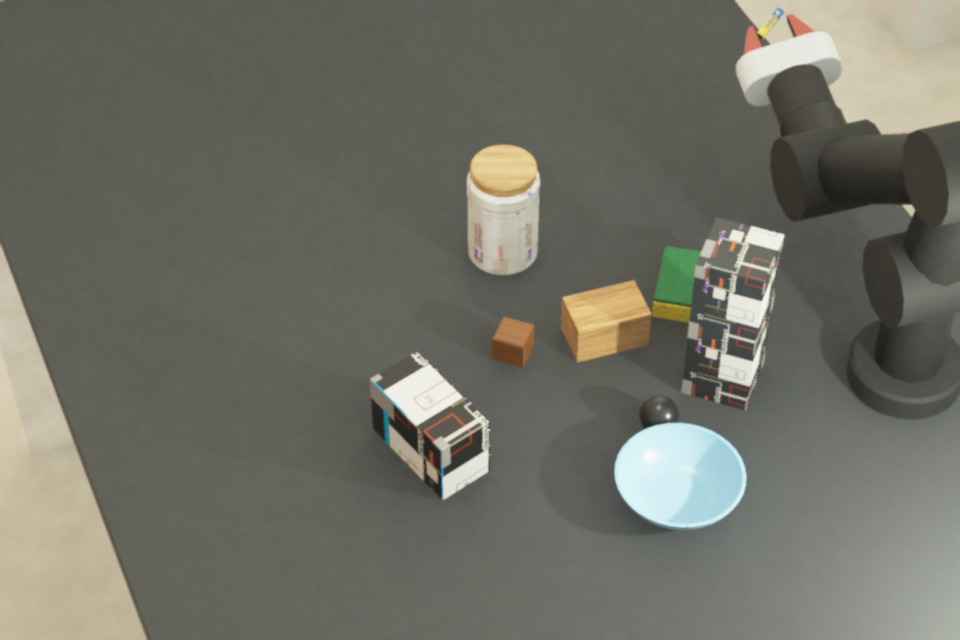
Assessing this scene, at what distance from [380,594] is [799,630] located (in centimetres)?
42.1

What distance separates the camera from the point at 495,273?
2.287 meters

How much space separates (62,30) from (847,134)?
3.464ft

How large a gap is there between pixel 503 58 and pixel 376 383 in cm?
64.5

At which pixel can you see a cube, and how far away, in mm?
(512, 342), 2175 mm

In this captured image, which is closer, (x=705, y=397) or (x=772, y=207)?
(x=705, y=397)

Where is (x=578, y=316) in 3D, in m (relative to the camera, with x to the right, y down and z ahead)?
(0.109, -0.004, 2.181)

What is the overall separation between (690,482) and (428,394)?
0.293 metres

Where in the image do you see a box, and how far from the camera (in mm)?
[430, 425], 2035 mm

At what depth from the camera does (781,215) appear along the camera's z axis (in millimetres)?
2360

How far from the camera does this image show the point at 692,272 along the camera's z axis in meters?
2.252

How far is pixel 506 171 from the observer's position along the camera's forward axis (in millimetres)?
2209

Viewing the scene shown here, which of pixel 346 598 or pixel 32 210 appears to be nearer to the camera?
pixel 346 598

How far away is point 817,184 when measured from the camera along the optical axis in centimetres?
216.2

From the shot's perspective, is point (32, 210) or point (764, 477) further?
point (32, 210)

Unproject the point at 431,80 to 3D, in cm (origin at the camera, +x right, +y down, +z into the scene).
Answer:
(-6.2, -30.7, 252.7)

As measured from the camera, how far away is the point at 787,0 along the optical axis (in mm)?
4088

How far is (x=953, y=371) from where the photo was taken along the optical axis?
214.7 centimetres

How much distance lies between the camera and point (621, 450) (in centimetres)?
207.0
